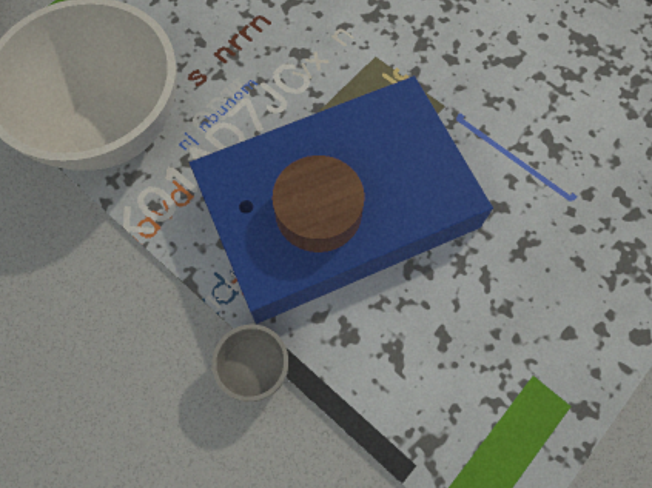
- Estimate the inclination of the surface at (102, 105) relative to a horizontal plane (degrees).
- about 0°
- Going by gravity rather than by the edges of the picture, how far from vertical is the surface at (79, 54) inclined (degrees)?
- about 29°
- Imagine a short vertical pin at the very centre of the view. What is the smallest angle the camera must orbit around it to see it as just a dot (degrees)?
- about 20°
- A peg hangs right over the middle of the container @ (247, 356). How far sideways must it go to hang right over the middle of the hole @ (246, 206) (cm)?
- about 7 centimeters
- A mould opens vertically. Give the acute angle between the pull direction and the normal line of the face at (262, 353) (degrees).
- about 0°
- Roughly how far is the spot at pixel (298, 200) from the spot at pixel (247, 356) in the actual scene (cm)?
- about 7 centimeters
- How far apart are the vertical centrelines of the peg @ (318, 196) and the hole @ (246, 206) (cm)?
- about 3 centimeters
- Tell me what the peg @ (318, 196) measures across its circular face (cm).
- about 4 centimeters
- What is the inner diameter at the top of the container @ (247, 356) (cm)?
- about 3 centimeters
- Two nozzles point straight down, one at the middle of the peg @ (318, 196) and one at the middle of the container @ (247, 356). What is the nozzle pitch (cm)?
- about 7 centimeters
